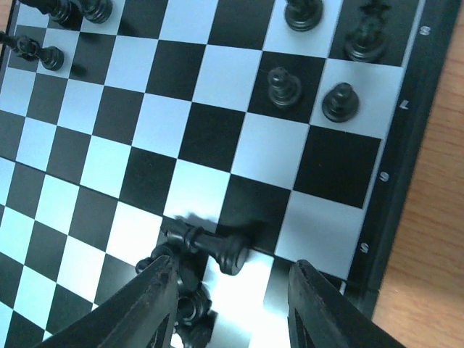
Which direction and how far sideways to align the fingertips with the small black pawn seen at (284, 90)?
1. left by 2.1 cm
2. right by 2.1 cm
2. right by 2.1 cm
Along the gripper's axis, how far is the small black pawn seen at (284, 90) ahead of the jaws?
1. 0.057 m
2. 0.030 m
1. 0.057 m
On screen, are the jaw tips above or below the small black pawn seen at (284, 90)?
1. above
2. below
2. below
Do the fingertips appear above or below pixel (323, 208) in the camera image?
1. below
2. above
1. below
